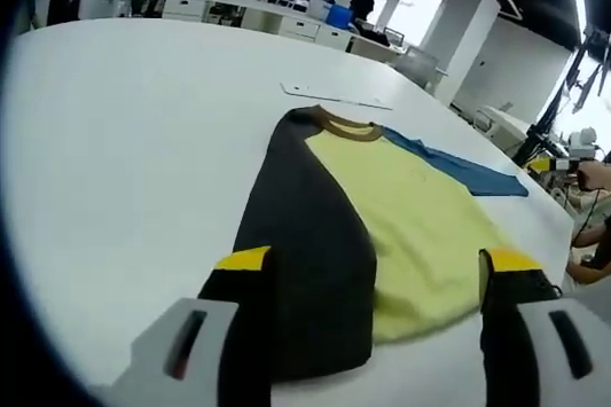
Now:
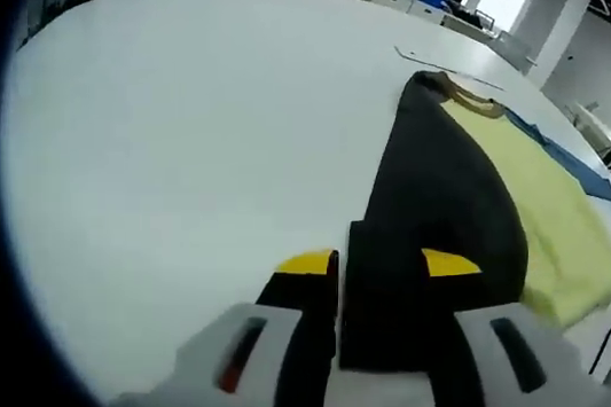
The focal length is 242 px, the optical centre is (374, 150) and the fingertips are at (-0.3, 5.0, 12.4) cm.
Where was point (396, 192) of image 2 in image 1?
[257, 232]
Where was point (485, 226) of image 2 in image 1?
[336, 251]
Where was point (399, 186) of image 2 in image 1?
[260, 226]
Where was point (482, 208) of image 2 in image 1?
[334, 234]
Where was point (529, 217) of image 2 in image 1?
[392, 230]
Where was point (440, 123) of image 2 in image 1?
[300, 159]
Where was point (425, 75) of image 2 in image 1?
[297, 111]
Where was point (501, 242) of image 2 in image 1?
[352, 263]
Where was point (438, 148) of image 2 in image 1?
[294, 182]
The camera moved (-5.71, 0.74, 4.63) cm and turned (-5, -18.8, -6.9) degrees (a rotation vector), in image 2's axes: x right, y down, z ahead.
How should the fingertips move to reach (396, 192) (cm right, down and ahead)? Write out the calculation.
Same point in image 1: (257, 232)
Lens distortion: too large to triangulate
Estimated depth ≈ 16.6 cm
Right of the camera = (x - centre x) × depth / focal length = (396 - 374) × 16.6 / 242 = 1.5 cm
Down from the camera = (y - centre y) × depth / focal length = (192 - 150) × 16.6 / 242 = 2.9 cm
From the fingertips = (right, down, depth) - fingertips = (1.5, 2.9, 16.6) - (-0.3, 5.0, 12.4) = (1.8, -2.1, 4.2) cm
Between the fingers? no
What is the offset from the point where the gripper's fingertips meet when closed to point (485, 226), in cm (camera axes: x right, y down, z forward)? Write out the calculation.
Same point in image 1: (336, 251)
Lens distortion: too large to triangulate
Estimated depth ≈ 14.3 cm
Right of the camera ≈ 7.4 cm
Down from the camera ≈ 5.0 cm
From the fingertips = (right, down, depth) - fingertips = (7.4, 5.0, 14.3) - (-0.3, 5.0, 12.4) = (7.7, 0.0, 1.9) cm
Between the fingers? no
